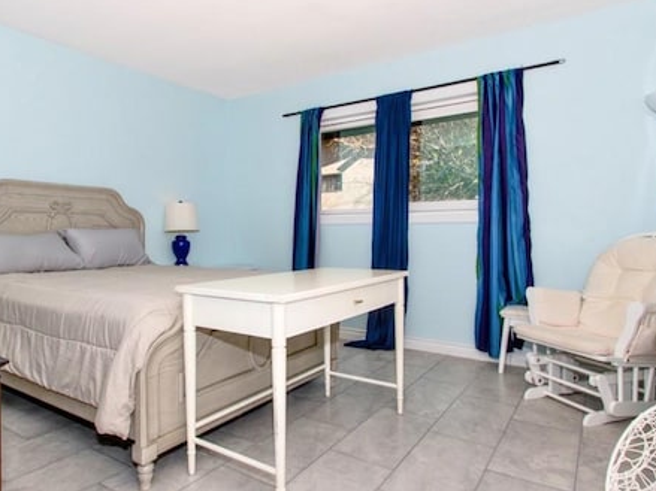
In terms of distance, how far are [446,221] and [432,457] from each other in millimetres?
1991

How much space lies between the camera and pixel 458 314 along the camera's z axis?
11.4ft

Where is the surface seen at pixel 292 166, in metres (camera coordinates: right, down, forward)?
(-0.36, -0.78, 4.28)

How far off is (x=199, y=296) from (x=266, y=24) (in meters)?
2.21

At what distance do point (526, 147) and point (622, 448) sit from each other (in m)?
2.35

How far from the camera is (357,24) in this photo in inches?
120

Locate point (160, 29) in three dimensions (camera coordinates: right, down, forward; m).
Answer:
(-1.19, -1.54, 3.01)

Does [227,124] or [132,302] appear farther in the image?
[227,124]

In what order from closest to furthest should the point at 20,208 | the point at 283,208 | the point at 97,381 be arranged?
the point at 97,381, the point at 20,208, the point at 283,208

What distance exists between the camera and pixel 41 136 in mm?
3113

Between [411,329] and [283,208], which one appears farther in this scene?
[283,208]

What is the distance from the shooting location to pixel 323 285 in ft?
5.63

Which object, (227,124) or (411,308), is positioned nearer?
(411,308)

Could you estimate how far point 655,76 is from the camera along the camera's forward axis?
281 centimetres

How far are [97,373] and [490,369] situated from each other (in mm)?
2514

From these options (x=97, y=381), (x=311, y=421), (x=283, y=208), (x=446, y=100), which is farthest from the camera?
(x=283, y=208)

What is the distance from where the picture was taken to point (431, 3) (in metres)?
2.80

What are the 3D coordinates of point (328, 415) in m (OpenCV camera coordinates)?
(-0.01, 0.90, 2.34)

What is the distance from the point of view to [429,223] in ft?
11.8

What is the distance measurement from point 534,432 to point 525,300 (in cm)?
113

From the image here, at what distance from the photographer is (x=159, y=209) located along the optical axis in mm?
4004

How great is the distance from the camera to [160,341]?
5.41 ft

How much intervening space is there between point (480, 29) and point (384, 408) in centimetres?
264
